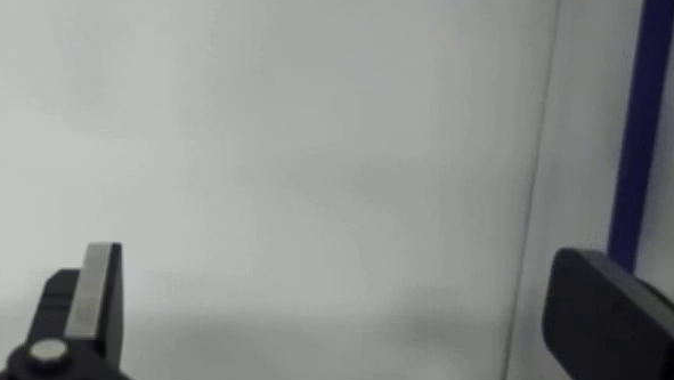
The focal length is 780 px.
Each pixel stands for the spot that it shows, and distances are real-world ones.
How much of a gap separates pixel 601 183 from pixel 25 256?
138 millimetres

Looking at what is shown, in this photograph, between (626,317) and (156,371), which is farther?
(156,371)

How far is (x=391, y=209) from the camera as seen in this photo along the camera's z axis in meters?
0.203

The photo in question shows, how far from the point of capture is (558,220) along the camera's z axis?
0.215 meters

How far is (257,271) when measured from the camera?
0.195 m

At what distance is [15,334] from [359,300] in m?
0.089

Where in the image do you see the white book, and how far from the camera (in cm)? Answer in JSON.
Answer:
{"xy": [584, 50], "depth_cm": 20.0}

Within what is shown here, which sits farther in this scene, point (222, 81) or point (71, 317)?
point (222, 81)

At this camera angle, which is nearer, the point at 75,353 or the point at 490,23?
the point at 75,353

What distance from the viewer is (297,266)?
199 millimetres

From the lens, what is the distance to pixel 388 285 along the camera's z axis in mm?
212

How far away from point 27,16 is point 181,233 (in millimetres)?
62

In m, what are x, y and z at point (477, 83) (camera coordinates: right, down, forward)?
(0.032, -0.026, 0.197)

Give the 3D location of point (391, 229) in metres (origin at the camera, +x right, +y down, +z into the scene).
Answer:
(0.013, 0.010, 0.205)

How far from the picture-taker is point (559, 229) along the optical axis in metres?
0.215

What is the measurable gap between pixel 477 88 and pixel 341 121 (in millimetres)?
35

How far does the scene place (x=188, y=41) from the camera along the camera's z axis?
0.547 ft

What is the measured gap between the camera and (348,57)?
7.17 inches
